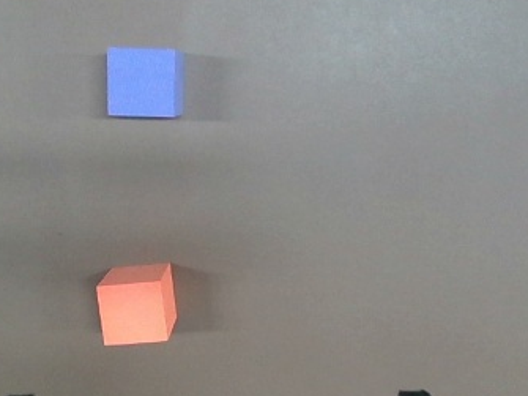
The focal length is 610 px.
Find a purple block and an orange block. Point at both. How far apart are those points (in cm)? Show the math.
Purple block: at (142, 82), depth ≈ 54.0 cm
Orange block: at (136, 305), depth ≈ 57.8 cm
Difference across the image ≈ 20.5 cm
Depth difference = 57.8 − 54.0 = 3.8 cm
Total distance = √(difference across the image² + depth difference²) = √(20.5² + 3.8²) = 20.8 cm
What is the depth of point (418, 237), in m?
0.623
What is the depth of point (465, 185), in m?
0.613
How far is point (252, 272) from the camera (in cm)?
63.2
